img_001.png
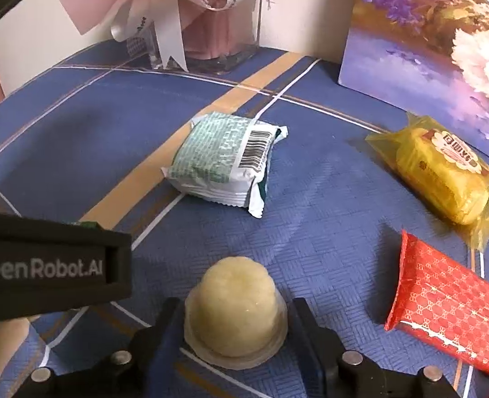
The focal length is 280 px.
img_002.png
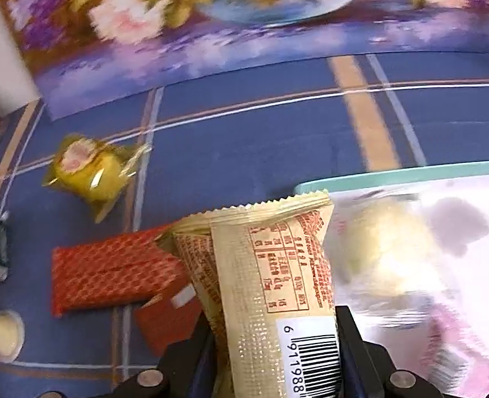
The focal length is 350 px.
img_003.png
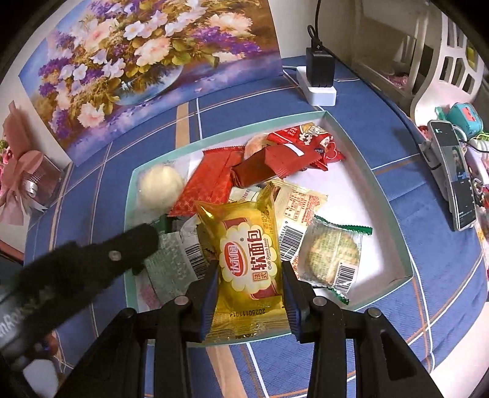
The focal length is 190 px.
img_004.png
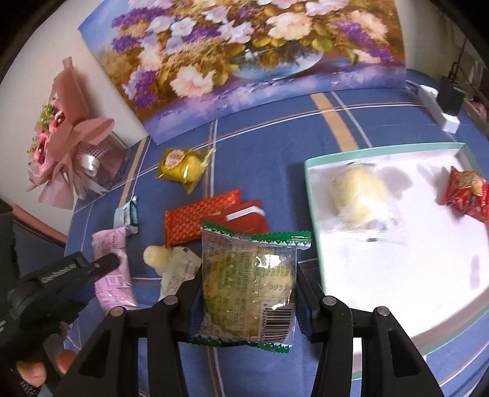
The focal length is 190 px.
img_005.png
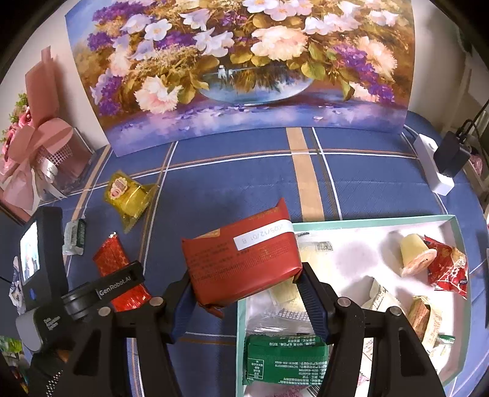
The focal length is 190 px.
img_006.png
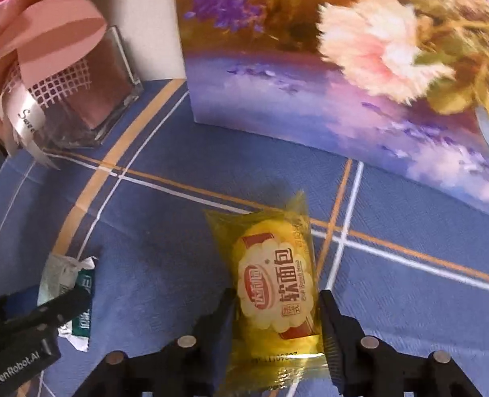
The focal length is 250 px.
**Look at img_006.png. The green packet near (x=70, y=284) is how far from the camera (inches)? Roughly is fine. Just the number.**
6

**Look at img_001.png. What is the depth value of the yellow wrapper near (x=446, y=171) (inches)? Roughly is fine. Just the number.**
6

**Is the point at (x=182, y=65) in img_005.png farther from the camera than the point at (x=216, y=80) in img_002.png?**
no

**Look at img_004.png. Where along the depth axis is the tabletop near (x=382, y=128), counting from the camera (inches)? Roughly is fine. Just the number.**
8

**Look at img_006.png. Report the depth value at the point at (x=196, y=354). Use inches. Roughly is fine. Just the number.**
3

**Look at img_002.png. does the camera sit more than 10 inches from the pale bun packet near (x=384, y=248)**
no

